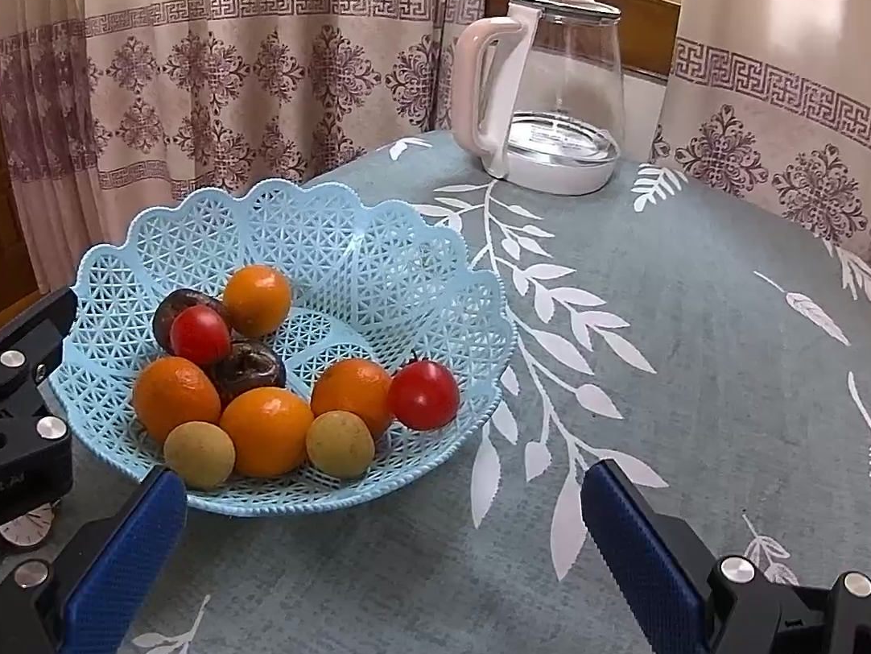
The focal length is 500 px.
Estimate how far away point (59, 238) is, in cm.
126.6
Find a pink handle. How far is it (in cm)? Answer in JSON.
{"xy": [466, 68], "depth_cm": 37.7}
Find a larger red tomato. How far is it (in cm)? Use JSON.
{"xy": [421, 392], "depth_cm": 19.9}
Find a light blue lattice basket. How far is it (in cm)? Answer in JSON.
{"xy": [385, 287], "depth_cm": 29.2}
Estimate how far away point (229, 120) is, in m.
0.776
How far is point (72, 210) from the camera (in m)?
1.233
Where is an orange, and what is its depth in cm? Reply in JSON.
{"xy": [269, 421], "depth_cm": 18.7}
